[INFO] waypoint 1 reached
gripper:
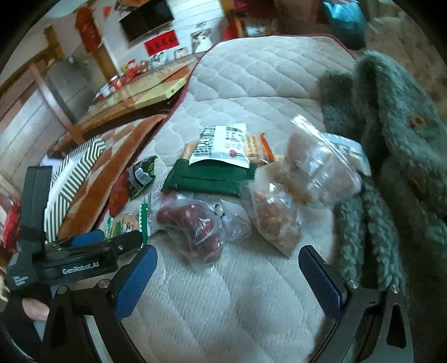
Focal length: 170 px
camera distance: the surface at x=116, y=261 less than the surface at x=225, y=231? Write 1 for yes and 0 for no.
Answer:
1
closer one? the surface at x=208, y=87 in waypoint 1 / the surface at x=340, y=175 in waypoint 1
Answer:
The surface at x=340, y=175 in waypoint 1.
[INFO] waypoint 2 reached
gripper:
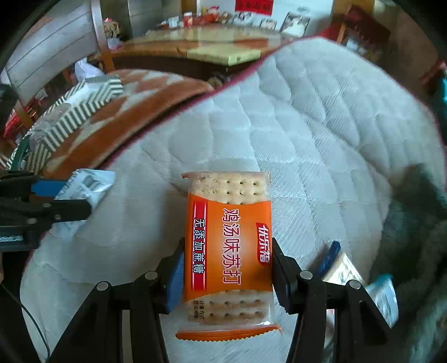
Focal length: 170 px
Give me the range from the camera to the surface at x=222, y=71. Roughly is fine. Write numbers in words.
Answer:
Three hundred ninety-three millimetres.
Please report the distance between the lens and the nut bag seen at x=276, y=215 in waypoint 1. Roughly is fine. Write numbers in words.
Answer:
One hundred thirty-nine millimetres.
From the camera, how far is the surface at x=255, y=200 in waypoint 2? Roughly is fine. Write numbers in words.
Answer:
One hundred twelve millimetres.
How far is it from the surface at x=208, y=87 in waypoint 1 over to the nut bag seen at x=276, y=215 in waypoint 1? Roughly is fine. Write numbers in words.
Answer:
Four hundred eight millimetres.
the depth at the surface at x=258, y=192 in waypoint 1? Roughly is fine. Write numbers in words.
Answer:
One hundred forty-one millimetres.
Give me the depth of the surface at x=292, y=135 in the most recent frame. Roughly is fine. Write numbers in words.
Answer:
Two hundred sixteen millimetres.
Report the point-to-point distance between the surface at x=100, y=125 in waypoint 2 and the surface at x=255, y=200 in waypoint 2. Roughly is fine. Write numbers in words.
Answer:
Two hundred fifty-two millimetres.
